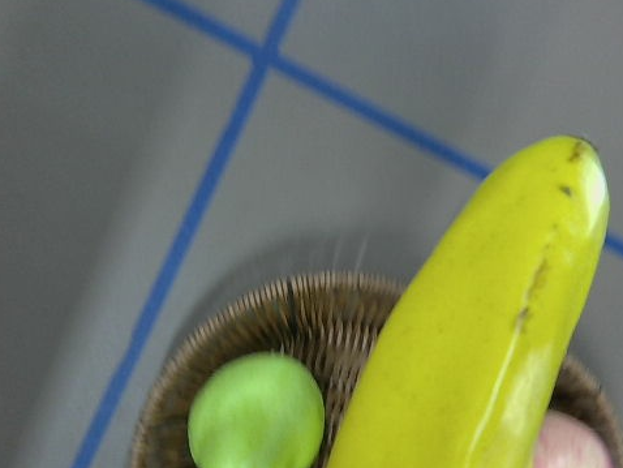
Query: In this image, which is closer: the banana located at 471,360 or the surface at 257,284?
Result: the banana located at 471,360
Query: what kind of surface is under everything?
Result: a grey surface with blue lines
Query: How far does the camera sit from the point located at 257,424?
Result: 28.6cm
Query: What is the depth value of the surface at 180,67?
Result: 34.8cm
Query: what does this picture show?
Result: a close-up from above of a yellow banana in front of a woven basket that has a round green item and something pinkish in it.
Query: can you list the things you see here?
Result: a yellow banana, a woven basket, a round green object and part of a pinkish object.
